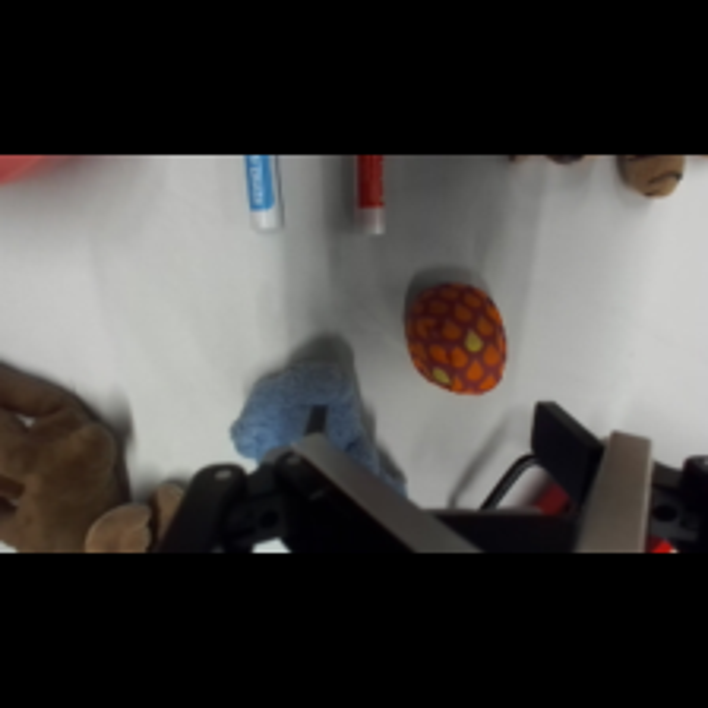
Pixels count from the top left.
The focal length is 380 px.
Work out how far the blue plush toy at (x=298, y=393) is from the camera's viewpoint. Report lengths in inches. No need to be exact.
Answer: 9 inches
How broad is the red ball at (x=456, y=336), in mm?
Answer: 56 millimeters
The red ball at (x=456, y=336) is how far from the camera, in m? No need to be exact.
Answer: 0.21 meters
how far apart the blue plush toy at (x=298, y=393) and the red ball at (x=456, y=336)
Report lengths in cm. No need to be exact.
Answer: 10 centimeters
